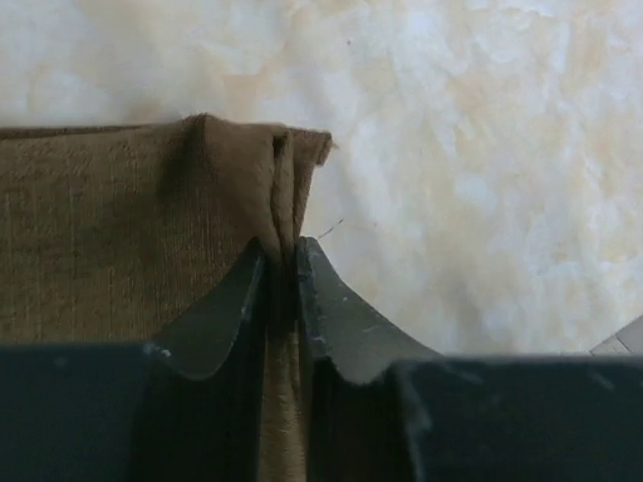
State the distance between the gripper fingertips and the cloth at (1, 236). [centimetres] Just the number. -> 7.7
